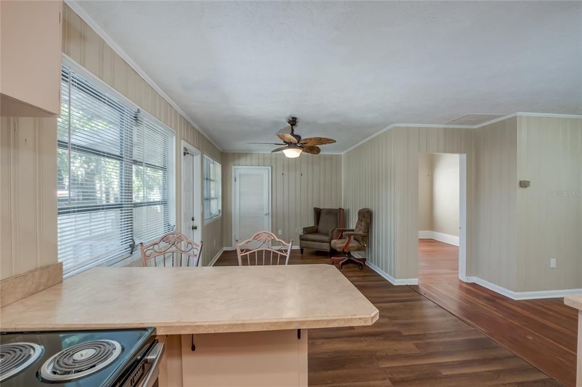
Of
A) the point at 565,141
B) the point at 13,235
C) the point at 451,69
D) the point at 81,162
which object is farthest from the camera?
the point at 565,141

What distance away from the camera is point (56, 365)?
2.27ft

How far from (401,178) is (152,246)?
11.3 ft

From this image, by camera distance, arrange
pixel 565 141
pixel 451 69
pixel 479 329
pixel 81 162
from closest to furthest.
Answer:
pixel 81 162, pixel 451 69, pixel 479 329, pixel 565 141

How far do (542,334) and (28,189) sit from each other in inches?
168

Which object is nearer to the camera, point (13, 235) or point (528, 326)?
point (13, 235)

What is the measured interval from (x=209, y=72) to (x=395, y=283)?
12.4ft

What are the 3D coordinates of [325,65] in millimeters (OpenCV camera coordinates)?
(284, -1067, 2020)

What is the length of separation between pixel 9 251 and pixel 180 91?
77.9 inches

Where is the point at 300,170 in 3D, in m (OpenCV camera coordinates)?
(0.24, -0.60, 6.34)

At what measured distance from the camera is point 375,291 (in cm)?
355

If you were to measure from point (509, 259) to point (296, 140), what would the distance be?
3.35m

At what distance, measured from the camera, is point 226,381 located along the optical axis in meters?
1.16

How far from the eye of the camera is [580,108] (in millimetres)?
3086

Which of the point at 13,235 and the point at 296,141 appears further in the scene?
the point at 296,141

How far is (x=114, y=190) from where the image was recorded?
1.83 meters

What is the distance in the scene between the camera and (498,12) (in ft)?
4.71

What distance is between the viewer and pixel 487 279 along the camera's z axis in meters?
3.67

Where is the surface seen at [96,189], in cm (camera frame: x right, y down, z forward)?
(-131, -2, 163)

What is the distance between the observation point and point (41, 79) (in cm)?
91

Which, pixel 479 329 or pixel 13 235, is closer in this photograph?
pixel 13 235

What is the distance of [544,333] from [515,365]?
0.86m

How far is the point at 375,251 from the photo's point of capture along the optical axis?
15.0 ft
